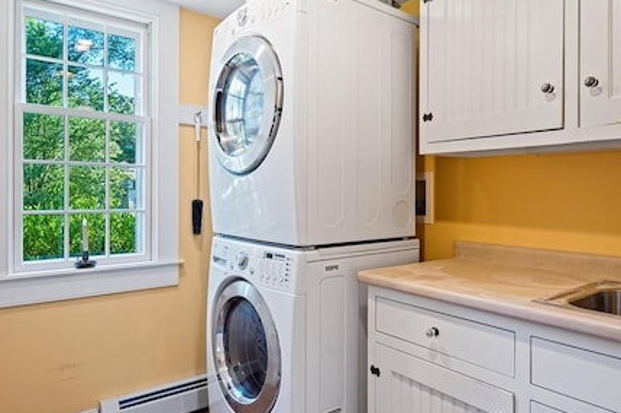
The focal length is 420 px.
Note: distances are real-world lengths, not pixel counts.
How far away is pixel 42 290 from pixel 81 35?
4.31 ft

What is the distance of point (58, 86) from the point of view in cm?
210

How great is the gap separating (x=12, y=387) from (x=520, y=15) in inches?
103

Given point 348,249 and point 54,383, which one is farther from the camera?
point 54,383

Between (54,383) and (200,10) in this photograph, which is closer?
(54,383)

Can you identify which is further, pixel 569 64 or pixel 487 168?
pixel 487 168

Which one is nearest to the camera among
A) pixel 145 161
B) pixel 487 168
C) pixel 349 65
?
pixel 349 65

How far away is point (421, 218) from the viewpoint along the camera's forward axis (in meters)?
2.17

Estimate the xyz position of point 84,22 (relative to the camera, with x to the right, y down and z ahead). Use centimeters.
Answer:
(-118, -96, 218)

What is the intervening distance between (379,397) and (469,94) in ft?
3.90

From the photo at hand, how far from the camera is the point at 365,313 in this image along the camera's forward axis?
1745 mm

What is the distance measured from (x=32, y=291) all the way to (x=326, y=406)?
4.78 feet

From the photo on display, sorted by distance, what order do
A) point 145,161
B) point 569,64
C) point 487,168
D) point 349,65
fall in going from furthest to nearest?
1. point 145,161
2. point 487,168
3. point 349,65
4. point 569,64

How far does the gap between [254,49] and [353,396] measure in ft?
4.75

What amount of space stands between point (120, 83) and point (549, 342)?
2283mm

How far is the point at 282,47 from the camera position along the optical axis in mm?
1559

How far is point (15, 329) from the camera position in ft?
6.33

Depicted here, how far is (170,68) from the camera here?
2.35m

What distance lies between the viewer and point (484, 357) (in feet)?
4.11

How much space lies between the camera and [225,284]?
1.91m

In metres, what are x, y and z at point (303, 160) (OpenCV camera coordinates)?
(-0.03, -0.17, 1.53)

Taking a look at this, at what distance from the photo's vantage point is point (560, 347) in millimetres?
1094

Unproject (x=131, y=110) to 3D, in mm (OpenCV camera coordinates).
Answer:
(-997, -530, 2317)
